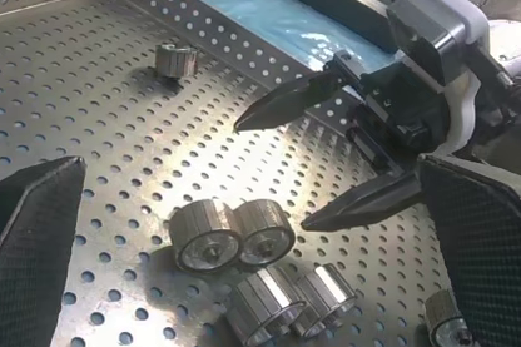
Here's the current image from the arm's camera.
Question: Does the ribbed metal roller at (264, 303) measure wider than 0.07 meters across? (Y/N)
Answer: N.

